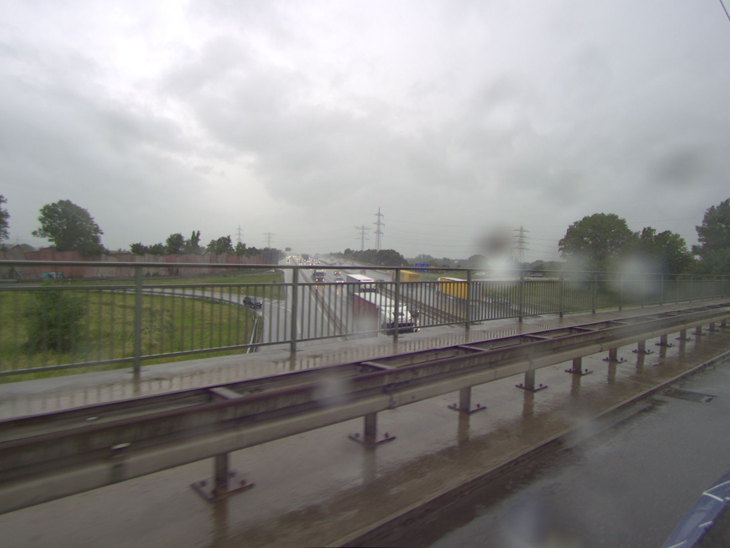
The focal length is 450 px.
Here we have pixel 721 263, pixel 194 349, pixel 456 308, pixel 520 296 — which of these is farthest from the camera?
pixel 721 263

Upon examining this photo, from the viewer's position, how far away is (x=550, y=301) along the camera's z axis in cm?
1292

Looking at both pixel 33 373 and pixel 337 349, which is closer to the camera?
pixel 33 373

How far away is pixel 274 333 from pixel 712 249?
6423cm

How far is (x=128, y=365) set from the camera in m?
30.7

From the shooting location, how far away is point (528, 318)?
12.1m

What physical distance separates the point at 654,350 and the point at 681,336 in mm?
2704

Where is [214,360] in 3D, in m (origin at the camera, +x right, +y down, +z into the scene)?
(-11.31, 6.20, 33.83)

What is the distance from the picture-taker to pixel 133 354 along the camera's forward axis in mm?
33699

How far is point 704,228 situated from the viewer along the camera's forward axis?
59.2 metres

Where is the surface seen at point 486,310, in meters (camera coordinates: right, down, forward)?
(2.85, 0.81, 10.73)

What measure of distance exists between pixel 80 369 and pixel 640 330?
2926 centimetres

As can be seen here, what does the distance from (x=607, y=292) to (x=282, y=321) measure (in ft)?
41.9

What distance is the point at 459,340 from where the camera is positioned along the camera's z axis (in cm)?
829

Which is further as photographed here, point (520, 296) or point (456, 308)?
point (520, 296)

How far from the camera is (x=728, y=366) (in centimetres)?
750

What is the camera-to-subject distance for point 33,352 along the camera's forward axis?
30.4 metres

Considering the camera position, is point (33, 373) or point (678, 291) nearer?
point (678, 291)

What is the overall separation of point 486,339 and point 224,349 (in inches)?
1294

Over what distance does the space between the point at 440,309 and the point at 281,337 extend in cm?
386

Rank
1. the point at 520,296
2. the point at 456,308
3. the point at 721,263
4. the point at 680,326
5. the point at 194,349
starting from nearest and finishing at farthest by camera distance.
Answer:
the point at 680,326 → the point at 456,308 → the point at 520,296 → the point at 194,349 → the point at 721,263

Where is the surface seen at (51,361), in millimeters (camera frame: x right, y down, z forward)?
(-19316, 5215, 27518)

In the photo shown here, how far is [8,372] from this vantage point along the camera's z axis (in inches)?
937
